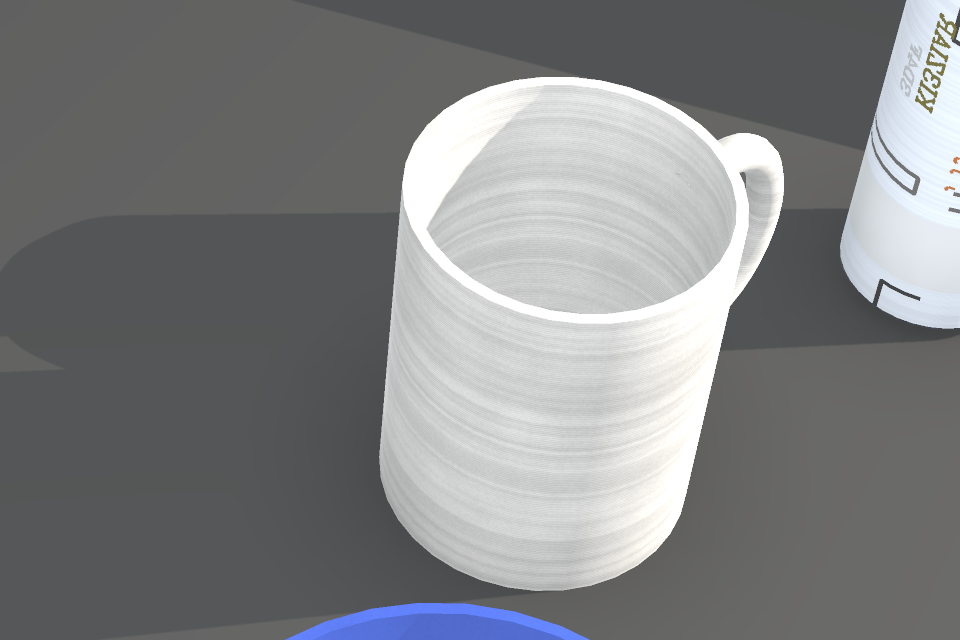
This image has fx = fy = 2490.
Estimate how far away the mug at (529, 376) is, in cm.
63.7
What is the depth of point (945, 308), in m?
0.701
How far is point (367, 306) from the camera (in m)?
0.702
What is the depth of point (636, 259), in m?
0.654
